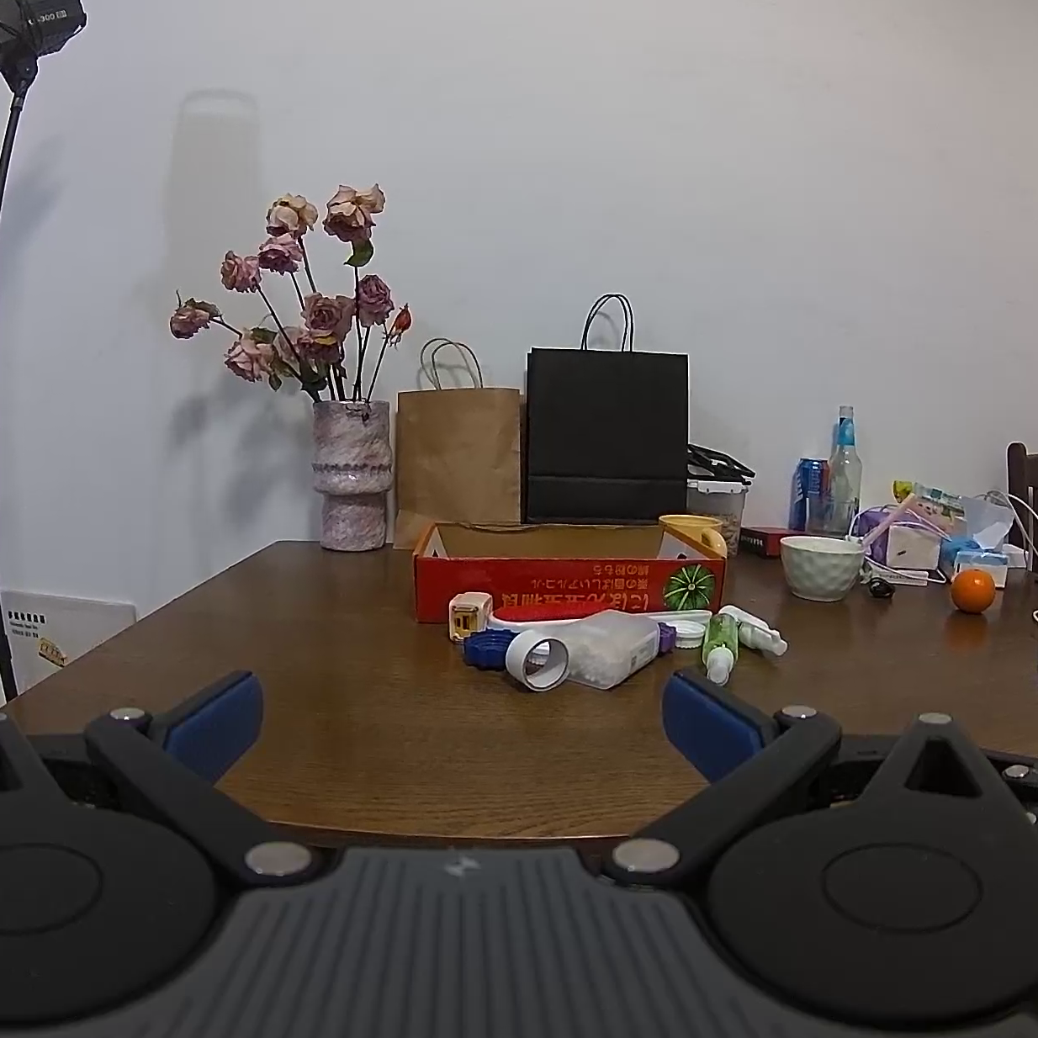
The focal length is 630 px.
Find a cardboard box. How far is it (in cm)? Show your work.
Position in the image: (638, 569)
Opposite edges: (414, 573), (723, 573)
Span in pixels = 723 − 414 = 309 px
Real span ≈ 33.3 cm
Distance from the camera = focal length × real span / span in pixels = 630 × 33.3 / 309 = 67.9 cm
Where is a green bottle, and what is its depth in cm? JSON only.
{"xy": [722, 633], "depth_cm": 52.7}
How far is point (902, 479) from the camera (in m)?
1.04
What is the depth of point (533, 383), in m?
0.97
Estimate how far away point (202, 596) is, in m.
0.73
